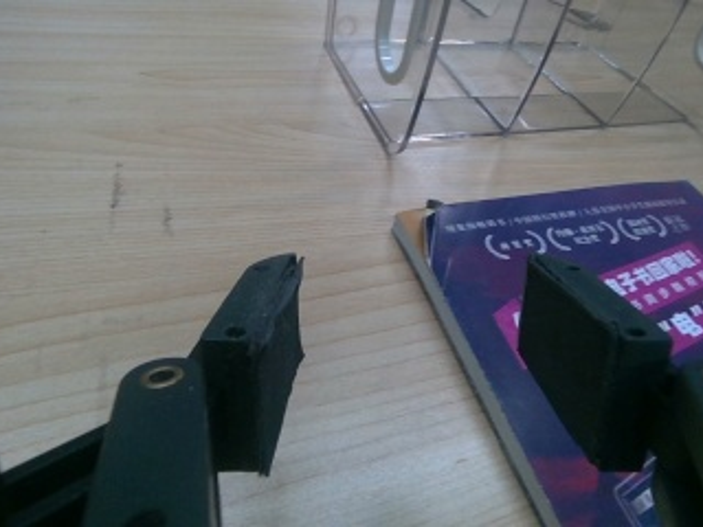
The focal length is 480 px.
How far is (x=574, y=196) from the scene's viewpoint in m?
0.23

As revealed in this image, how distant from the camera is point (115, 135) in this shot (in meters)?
0.23

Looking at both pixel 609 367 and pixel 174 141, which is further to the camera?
pixel 174 141

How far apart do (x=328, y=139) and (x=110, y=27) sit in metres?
0.16

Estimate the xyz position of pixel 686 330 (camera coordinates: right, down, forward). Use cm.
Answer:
(13.6, 2.7, 18.9)

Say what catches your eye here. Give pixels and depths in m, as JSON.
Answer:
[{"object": "rack", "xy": [508, 66], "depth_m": 0.344}]

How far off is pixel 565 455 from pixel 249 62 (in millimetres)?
264

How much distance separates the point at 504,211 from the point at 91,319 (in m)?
0.17

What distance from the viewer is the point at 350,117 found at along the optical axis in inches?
10.48

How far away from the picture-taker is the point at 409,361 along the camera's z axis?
0.17 meters

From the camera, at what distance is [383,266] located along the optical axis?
198 mm

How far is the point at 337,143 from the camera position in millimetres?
248

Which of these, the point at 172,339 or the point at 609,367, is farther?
the point at 172,339

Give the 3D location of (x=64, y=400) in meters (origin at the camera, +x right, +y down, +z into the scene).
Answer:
(-0.087, 0.042, 0.145)

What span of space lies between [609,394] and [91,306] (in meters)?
0.16

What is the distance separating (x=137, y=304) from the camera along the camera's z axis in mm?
169

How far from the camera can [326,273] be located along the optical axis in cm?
19.1

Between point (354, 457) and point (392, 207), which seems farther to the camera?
point (392, 207)
